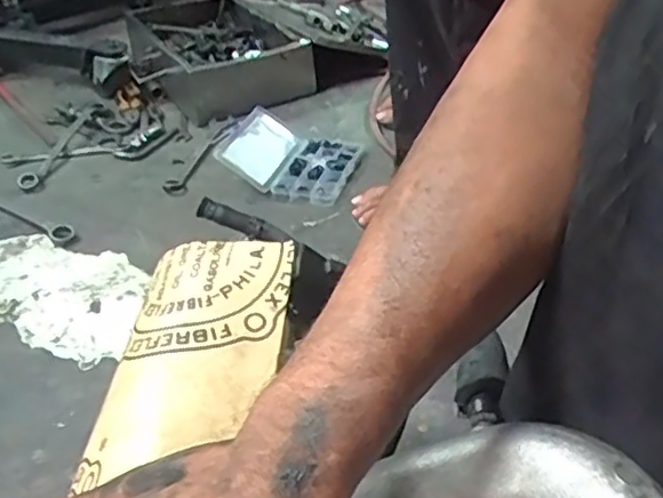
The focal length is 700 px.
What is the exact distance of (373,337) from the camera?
290 mm

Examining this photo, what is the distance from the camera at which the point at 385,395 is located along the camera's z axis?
11.27 inches

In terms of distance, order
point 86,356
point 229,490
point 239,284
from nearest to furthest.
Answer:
point 229,490, point 239,284, point 86,356

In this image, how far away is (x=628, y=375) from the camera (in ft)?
1.083

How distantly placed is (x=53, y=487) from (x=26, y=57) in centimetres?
94.1

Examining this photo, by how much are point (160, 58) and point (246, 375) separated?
1.074 m

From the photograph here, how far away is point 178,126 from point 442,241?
0.993 meters

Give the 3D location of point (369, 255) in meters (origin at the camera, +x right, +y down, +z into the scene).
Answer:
(0.017, 0.003, 0.311)

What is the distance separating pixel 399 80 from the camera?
2.680 feet

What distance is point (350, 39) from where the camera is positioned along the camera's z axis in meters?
1.354

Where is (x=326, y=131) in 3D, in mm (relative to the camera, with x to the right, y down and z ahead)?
(-9, -197, 1167)

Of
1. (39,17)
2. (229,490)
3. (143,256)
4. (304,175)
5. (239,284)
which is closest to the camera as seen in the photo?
(229,490)

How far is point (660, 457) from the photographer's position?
335mm

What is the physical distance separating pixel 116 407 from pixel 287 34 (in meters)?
1.071

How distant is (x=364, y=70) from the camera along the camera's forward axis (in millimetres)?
1293

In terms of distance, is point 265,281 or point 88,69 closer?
point 265,281

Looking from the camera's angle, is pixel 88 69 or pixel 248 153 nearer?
pixel 248 153

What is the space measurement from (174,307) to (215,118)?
2.840ft

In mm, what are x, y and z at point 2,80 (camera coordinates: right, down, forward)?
(-620, -318, 1312)

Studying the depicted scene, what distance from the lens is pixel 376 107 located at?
119.2cm

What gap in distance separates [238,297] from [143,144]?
2.744ft

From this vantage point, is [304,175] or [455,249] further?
[304,175]

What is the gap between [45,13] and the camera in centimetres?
126.5
